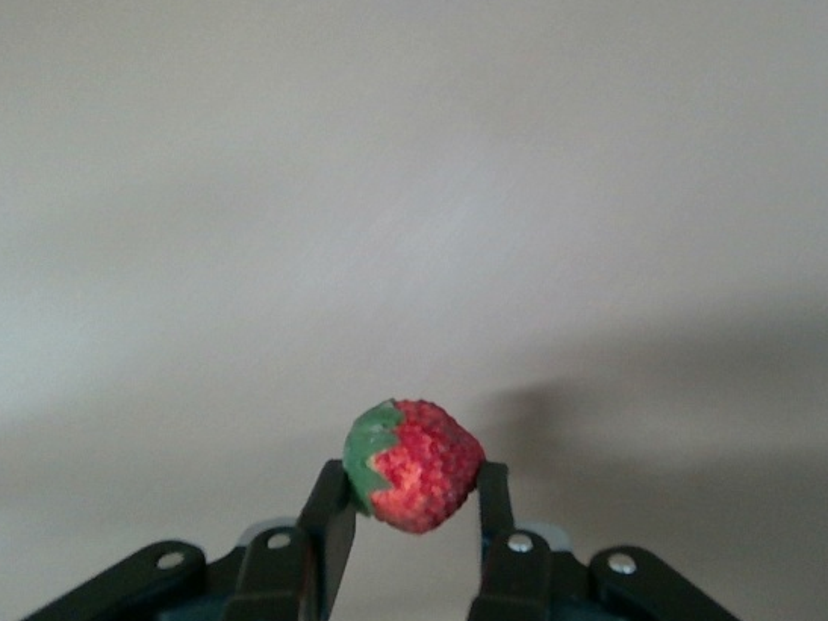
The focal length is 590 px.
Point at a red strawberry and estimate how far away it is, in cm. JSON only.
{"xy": [410, 462], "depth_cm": 14.5}
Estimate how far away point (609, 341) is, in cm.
21.6
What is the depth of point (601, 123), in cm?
21.6
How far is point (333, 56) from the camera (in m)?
0.239
